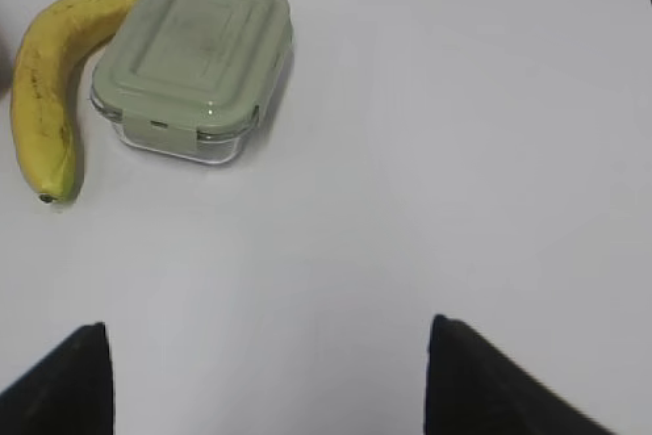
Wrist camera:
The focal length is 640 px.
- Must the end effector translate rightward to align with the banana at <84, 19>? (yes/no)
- No
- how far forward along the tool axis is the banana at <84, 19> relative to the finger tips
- 386 millimeters
